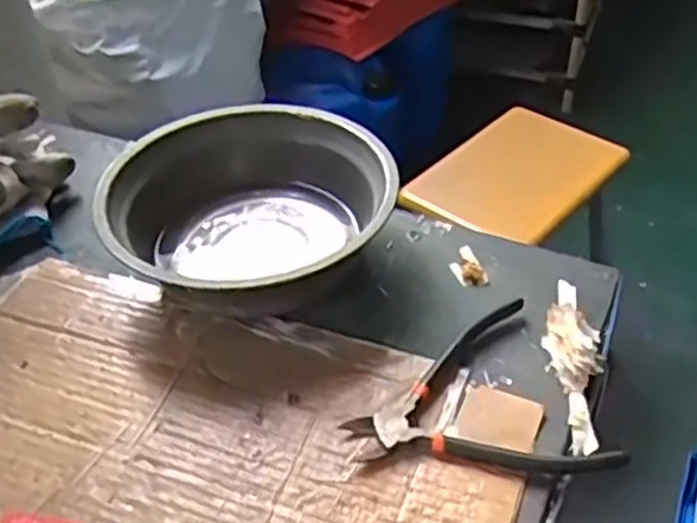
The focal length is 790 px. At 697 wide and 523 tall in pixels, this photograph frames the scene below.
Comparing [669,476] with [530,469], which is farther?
[669,476]

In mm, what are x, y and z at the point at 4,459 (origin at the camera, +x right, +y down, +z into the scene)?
(-187, 108, 444)

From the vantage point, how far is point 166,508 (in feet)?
1.366

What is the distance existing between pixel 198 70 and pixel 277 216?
523 millimetres

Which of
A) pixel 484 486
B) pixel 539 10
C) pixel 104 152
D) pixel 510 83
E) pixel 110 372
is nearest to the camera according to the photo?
pixel 484 486

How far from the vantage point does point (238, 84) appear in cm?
106.0

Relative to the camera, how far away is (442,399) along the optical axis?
0.453 metres

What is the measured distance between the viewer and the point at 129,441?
1.465 feet

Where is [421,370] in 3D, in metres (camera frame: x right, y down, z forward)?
(0.044, 0.065, 0.467)

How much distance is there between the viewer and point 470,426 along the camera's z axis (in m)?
0.439

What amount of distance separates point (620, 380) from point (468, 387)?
1.068 meters

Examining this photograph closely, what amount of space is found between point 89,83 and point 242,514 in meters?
0.753

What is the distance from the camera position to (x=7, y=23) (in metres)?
0.849

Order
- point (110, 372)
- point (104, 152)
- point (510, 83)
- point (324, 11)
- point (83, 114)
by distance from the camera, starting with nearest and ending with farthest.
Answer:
point (110, 372), point (104, 152), point (83, 114), point (324, 11), point (510, 83)

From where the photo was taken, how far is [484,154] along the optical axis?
129.7cm

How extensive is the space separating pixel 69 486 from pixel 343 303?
0.627ft

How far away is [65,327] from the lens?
514 millimetres

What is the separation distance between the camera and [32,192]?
0.600 m

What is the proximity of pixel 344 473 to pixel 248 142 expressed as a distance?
262mm

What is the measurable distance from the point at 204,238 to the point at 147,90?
52.3 centimetres

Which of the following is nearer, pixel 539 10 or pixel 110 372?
pixel 110 372

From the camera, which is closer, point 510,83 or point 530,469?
point 530,469

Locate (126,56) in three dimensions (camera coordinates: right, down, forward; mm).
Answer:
(-275, -255, 999)
